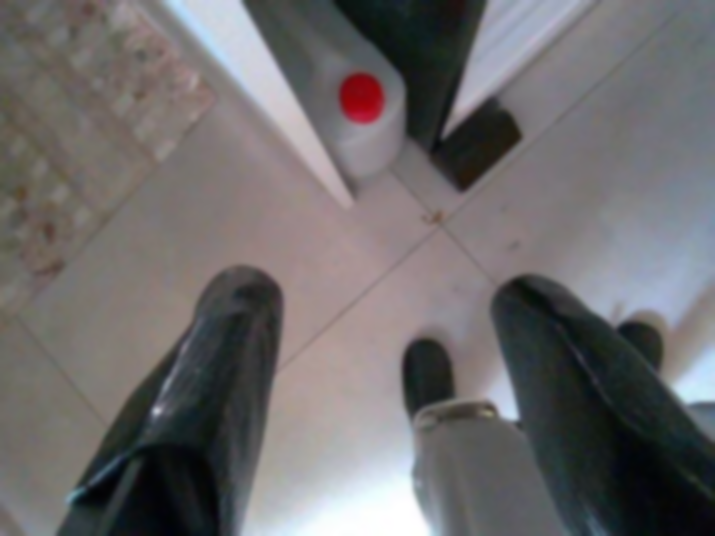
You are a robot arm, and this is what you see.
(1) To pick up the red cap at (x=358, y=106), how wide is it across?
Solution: ~4.4 cm
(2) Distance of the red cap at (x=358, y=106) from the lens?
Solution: ~44.3 cm
